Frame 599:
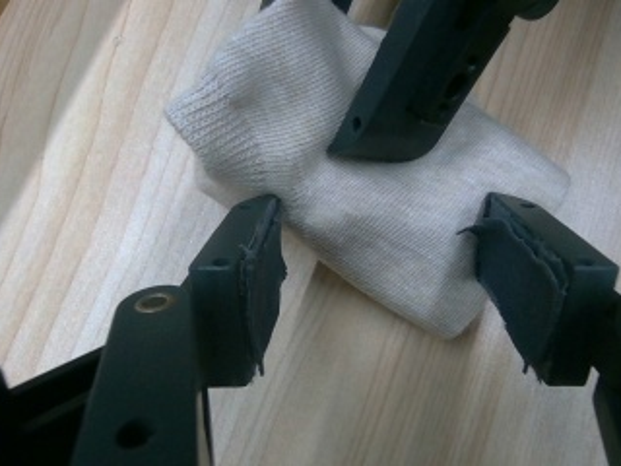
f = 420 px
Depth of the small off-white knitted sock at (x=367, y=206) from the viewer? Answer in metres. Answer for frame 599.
0.092 m

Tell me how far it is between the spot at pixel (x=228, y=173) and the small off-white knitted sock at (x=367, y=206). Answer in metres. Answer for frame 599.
0.030 m

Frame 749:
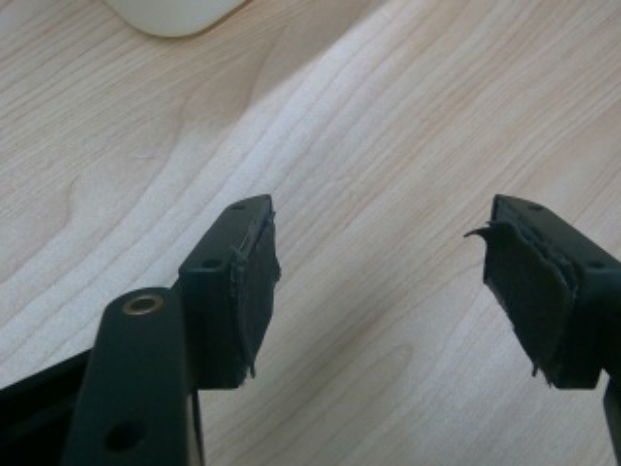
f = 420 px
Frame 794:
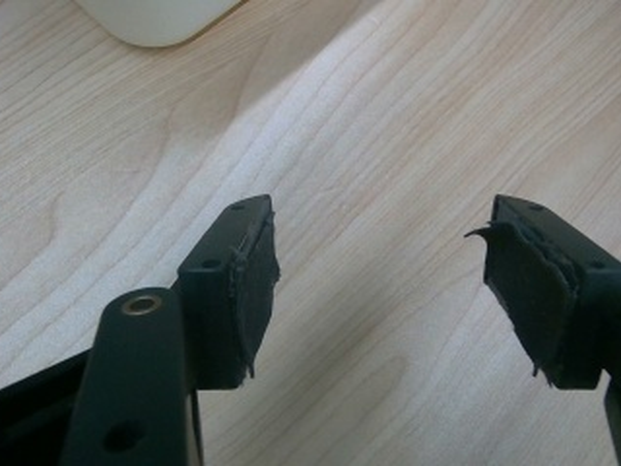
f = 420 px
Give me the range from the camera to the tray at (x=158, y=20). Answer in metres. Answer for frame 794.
0.168 m

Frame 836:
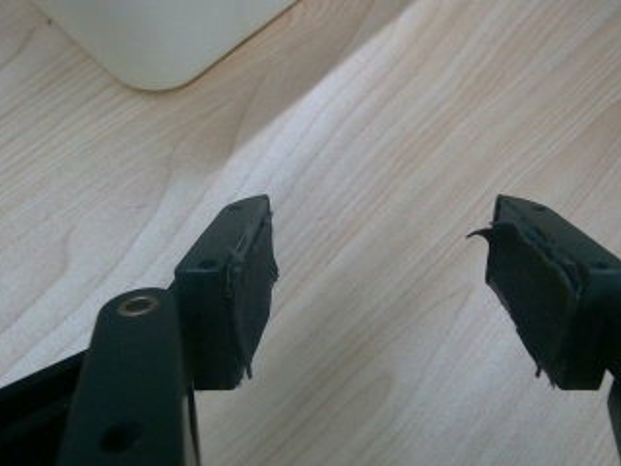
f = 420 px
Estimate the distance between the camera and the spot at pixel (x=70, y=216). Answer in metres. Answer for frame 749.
0.163 m

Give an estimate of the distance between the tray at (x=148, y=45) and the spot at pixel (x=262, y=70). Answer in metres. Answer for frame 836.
0.052 m

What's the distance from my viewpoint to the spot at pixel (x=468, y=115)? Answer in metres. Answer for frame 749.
0.175 m

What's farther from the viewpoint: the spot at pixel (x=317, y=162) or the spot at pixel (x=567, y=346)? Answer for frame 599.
the spot at pixel (x=317, y=162)

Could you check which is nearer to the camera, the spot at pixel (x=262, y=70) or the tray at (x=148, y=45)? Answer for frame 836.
the tray at (x=148, y=45)

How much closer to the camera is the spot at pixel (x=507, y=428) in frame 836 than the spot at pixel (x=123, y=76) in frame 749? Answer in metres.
0.031 m

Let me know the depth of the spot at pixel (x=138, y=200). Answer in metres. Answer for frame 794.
0.164 m

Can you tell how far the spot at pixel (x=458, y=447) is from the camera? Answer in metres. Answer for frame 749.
0.137 m

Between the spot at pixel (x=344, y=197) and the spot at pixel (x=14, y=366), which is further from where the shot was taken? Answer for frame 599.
the spot at pixel (x=14, y=366)

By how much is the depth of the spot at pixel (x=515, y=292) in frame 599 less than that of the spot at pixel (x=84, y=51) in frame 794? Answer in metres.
0.112 m

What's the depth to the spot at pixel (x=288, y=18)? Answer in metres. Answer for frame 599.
0.079 m

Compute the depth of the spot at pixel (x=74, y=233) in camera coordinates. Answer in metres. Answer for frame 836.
0.178 m

